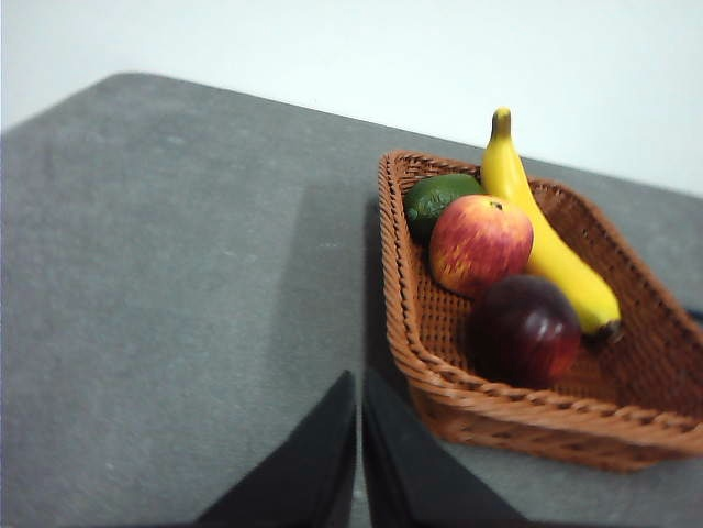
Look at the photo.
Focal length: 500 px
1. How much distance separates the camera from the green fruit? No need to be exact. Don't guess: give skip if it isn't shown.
39cm
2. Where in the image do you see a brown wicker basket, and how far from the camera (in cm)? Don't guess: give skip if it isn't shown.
column 439, row 375, 22cm
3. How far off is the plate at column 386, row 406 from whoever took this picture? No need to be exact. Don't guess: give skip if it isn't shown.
skip
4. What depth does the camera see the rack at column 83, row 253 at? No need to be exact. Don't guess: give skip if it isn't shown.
skip
